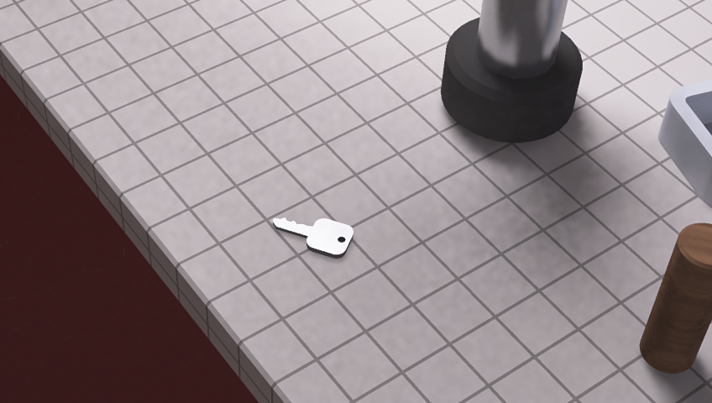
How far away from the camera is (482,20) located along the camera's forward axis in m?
0.628

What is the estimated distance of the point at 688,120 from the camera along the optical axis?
2.067 feet

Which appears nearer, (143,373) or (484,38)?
(484,38)

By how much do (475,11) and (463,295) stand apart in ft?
0.696

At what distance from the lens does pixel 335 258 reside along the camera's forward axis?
23.43 inches

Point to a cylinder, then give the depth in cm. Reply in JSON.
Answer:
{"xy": [681, 304], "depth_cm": 52.3}

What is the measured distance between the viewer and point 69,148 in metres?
0.657

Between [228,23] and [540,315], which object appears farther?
[228,23]

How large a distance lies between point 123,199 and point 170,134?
0.049 m

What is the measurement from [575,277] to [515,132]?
0.295 ft

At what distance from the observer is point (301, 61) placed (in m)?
0.689

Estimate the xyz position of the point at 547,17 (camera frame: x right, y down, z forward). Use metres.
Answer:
(0.094, -0.090, 0.608)

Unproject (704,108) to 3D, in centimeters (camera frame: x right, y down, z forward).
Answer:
(18.4, -4.9, 65.5)

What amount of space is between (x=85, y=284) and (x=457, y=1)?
108.3cm

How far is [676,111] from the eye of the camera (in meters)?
0.635

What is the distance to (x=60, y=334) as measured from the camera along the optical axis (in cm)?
164.0

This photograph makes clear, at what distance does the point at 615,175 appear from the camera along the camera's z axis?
641 mm

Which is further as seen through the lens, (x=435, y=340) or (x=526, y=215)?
(x=526, y=215)
